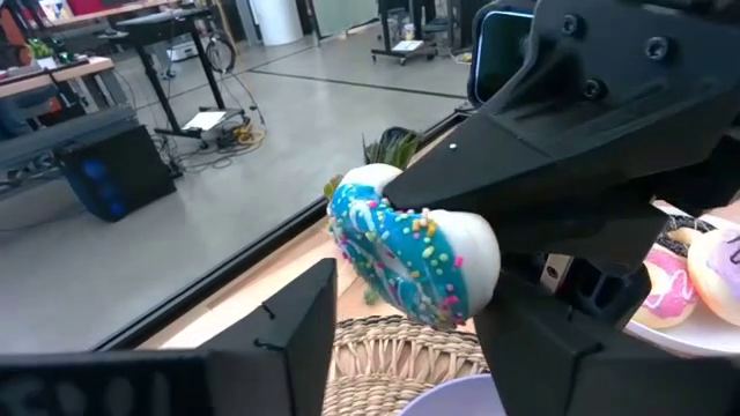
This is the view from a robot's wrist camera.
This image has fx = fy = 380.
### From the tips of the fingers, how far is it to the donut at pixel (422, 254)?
0.029 m

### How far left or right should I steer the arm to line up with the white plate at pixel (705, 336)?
0.263 m to the right

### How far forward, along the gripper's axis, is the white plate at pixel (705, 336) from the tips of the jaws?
0.156 m

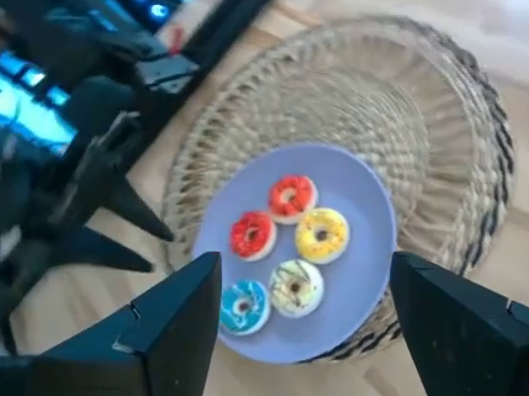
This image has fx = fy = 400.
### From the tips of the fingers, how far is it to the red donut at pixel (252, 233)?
0.271 m

